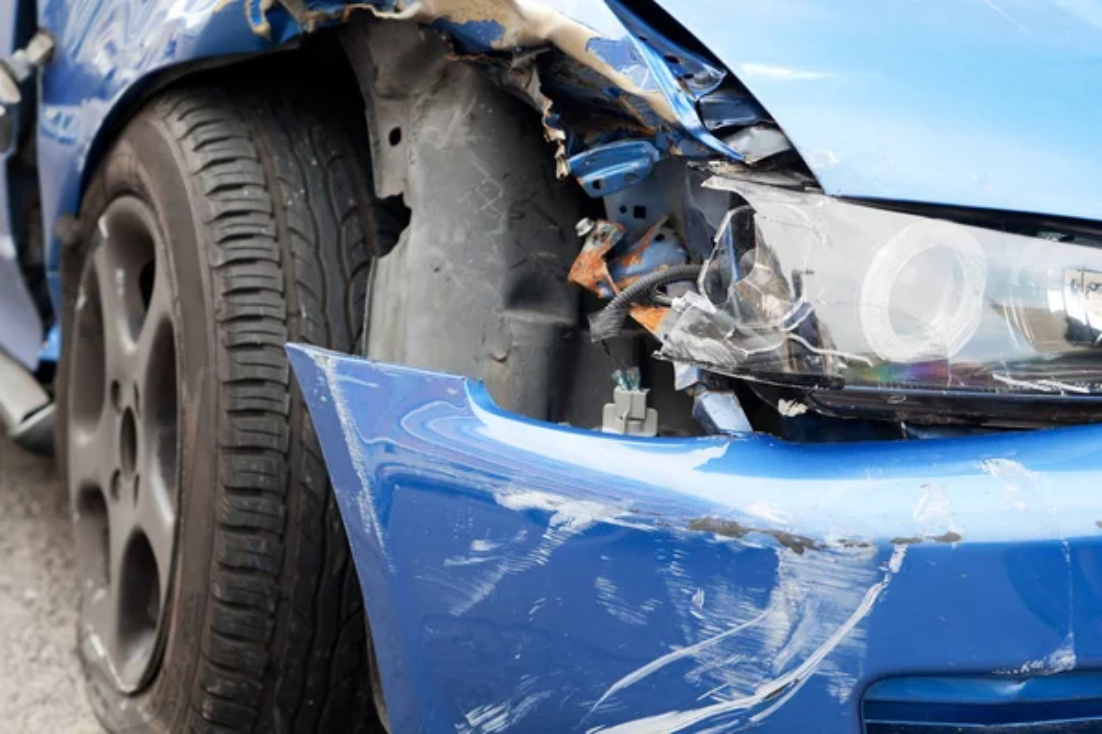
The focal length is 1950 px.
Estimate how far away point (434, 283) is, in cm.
177.4
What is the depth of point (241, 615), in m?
1.854
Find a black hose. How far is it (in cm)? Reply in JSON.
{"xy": [634, 296], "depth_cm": 163.2}
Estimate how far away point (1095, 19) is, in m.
1.655
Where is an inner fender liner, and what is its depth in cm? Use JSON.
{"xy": [467, 224], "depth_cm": 178.4}
